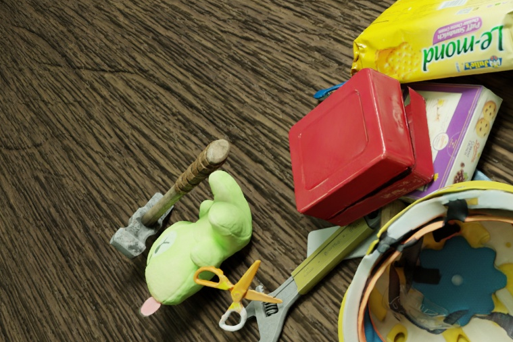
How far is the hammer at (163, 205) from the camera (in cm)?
88.3
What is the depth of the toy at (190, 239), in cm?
88.3
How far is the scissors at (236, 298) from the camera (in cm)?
80.4
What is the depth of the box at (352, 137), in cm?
71.6
